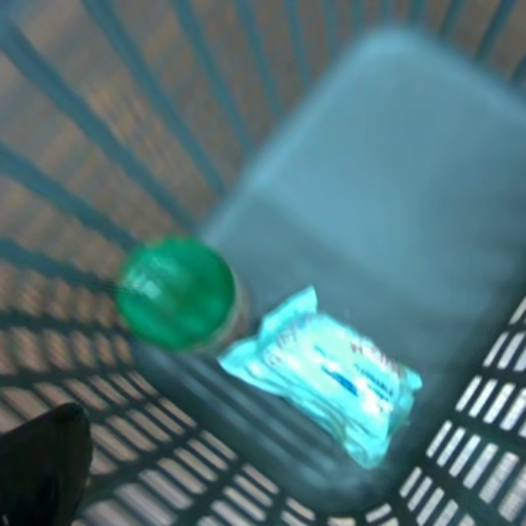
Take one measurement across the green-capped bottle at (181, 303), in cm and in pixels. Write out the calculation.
True size ≈ 6.6 cm
Opposite edges: (181, 238), (181, 351)
Size in the image = 351 − 238 = 113 px
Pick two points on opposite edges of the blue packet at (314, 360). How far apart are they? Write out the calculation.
True size ≈ 11.7 cm
Opposite edges: (261, 324), (401, 421)
Size in the image = √((401 − 261)² + (421 − 324)²) = 170 px
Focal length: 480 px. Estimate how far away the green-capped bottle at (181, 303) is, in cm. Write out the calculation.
Distance = focal length × true size / size in the image = 480 × 6.6 / 113 = 28.0 cm
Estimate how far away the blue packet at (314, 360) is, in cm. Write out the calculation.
Distance = focal length × true size / size in the image = 480 × 11.7 / 170 = 33.0 cm
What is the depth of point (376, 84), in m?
0.404
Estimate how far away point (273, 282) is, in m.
0.363
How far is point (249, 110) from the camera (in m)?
0.331
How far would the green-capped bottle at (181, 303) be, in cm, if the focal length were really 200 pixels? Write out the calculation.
Distance = focal length × true size / size in the image = 200 × 6.6 / 113 = 11.7 cm
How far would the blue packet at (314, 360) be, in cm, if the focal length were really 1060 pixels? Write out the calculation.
Distance = focal length × true size / size in the image = 1060 × 11.7 / 170 = 73.0 cm
